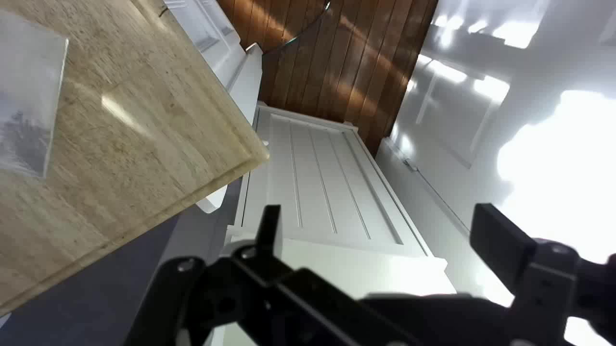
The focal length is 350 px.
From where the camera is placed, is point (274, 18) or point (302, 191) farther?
point (274, 18)

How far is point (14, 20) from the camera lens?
13.38 inches

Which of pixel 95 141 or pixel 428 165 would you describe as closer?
pixel 95 141

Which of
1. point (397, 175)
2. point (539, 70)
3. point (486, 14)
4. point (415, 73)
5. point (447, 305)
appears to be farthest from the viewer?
point (415, 73)

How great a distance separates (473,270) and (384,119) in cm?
84.1

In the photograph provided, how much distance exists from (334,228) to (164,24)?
45.3 centimetres

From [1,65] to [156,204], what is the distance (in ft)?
0.68

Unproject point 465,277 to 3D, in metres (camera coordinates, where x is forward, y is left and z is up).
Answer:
(0.781, -0.343, -0.225)

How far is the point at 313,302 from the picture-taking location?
0.280 ft

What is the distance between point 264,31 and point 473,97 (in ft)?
2.61

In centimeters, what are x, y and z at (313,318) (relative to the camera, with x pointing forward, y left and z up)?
(8.1, -0.1, -3.3)

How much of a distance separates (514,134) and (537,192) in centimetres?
14.9

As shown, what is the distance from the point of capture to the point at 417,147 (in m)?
1.17

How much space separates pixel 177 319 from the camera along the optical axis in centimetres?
8.6

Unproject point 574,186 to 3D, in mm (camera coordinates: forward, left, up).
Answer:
(571, -428, -18)

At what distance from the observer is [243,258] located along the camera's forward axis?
0.11m

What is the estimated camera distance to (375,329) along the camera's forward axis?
0.243ft

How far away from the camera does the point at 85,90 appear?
0.38m

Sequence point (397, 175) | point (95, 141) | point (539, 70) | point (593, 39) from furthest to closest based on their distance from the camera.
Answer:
point (397, 175), point (539, 70), point (593, 39), point (95, 141)

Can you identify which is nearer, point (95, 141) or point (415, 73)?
point (95, 141)

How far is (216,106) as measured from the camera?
395 mm

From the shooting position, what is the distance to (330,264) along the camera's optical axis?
57.7 cm

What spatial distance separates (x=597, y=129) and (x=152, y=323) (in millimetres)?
682
